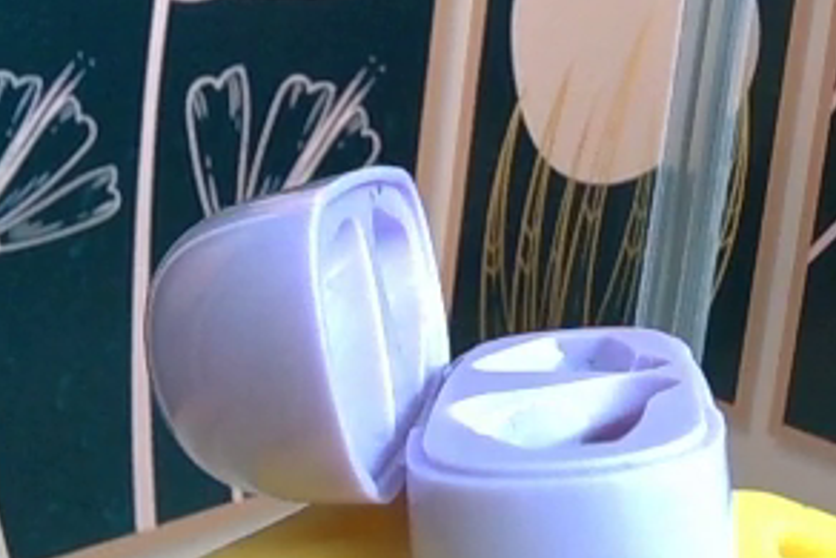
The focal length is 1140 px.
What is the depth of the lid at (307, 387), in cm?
7.7
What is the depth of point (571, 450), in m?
0.069
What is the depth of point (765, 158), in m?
0.863
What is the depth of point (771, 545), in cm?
7.9
